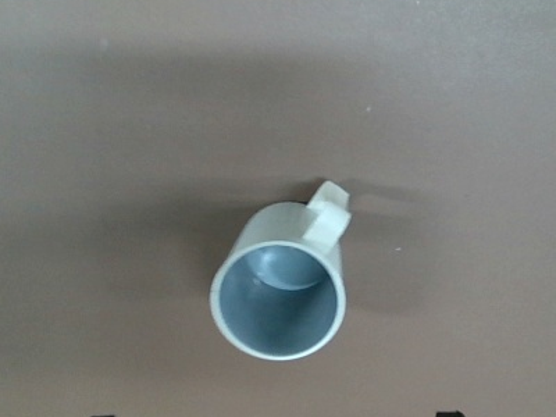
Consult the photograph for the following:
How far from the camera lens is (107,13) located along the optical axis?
0.398 metres

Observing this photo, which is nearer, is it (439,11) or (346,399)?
(439,11)

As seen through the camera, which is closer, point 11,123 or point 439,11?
point 439,11

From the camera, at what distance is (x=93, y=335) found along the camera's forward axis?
0.480m

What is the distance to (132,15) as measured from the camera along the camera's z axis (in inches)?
15.61

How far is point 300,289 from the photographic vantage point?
0.440m

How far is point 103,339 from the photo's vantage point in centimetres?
48.0

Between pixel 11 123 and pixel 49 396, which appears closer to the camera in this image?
pixel 11 123

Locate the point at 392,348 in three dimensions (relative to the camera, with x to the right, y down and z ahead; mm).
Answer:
(99, 120, 452)

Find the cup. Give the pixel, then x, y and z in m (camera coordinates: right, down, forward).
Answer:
[280, 295], at (0.002, 0.071, 0.436)

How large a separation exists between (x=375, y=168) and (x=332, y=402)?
0.216 meters

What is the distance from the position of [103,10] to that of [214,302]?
8.85 inches

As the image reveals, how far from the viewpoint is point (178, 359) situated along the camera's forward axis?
1.570 ft

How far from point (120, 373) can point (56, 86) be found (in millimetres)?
251

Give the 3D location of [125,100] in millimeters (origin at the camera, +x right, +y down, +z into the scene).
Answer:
(-114, -81, 415)

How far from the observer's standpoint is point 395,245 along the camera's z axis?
42.5 centimetres

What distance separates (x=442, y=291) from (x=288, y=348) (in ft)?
0.488

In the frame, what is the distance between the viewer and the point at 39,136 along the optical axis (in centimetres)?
43.1
